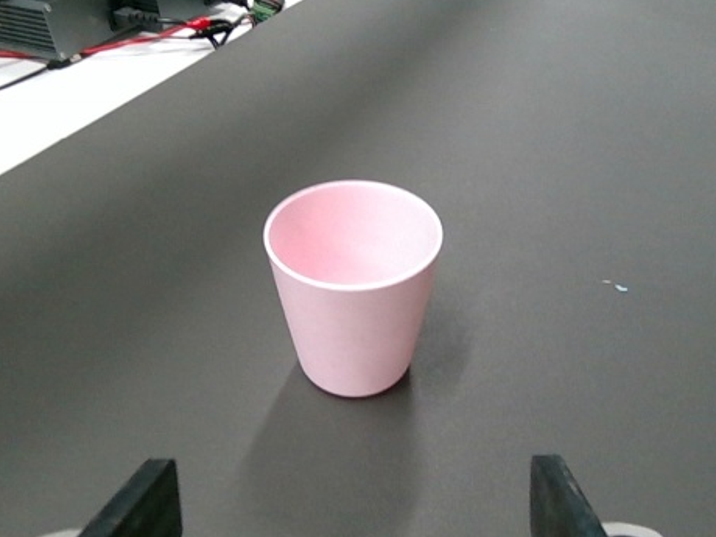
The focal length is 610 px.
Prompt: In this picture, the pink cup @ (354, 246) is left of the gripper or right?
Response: left

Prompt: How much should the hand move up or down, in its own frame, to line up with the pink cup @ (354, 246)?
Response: up 6.1 cm

